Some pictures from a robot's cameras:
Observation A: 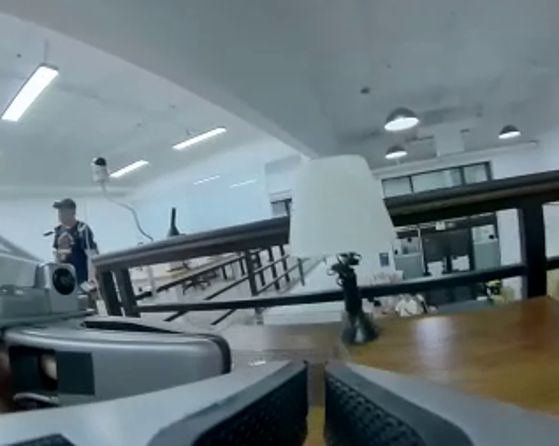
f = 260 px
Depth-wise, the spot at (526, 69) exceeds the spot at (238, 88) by 2.7 feet.
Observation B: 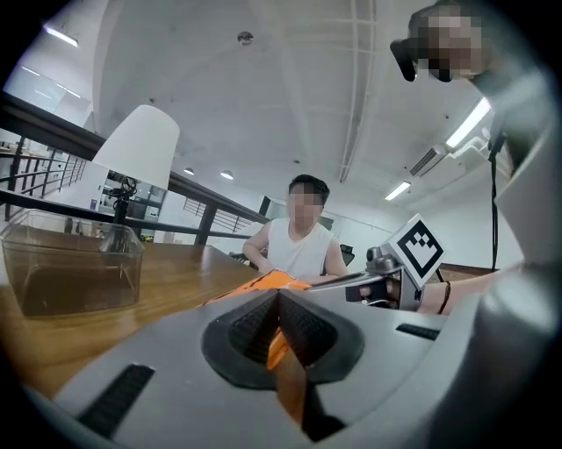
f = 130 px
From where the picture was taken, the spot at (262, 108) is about 7.8 feet away.
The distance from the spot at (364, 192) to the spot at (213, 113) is 17.2 feet.
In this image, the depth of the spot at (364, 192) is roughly 13.5 feet.
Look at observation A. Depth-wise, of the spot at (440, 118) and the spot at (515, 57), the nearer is the spot at (515, 57).
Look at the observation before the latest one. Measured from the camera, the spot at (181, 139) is 17.3 feet away.
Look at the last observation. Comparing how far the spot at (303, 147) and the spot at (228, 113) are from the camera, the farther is the spot at (303, 147).
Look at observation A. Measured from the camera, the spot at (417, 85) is 13.2 feet away.
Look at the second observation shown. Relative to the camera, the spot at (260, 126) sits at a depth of 9.8 feet.
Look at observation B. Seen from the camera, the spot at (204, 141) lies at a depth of 12.9 feet.
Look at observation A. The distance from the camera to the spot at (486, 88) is 13.0 feet.
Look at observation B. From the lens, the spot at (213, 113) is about 8.8 feet away.
